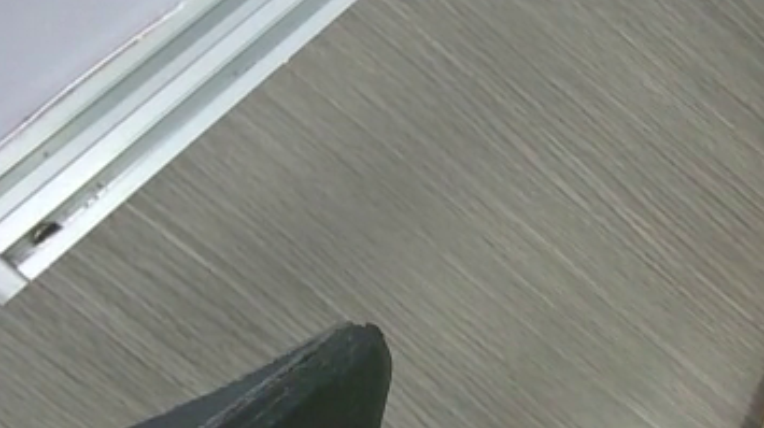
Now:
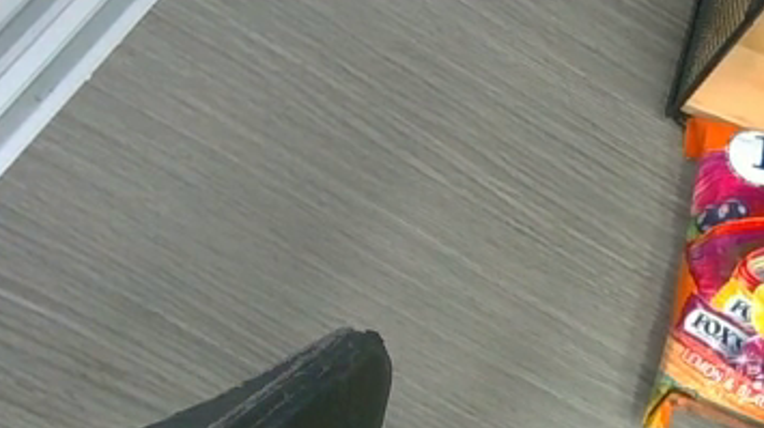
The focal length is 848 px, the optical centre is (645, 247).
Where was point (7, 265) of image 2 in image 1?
[187, 220]
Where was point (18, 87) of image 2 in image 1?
[224, 60]
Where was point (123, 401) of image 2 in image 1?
[264, 363]
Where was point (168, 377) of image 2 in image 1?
hidden
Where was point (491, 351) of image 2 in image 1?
[605, 377]
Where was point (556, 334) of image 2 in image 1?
[668, 372]
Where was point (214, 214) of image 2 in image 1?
[373, 203]
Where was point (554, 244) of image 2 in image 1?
[679, 284]
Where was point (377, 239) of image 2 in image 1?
[516, 252]
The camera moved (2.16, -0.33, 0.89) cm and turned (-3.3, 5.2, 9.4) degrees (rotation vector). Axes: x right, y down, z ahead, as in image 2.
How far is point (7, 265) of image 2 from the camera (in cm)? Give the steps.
Same point in image 1: (187, 220)
Lens distortion: too large to triangulate
Estimated depth ~ 30.0 cm
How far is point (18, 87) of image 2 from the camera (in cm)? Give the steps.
Same point in image 1: (224, 60)
Lens distortion: too large to triangulate
Estimated depth ~ 31.7 cm
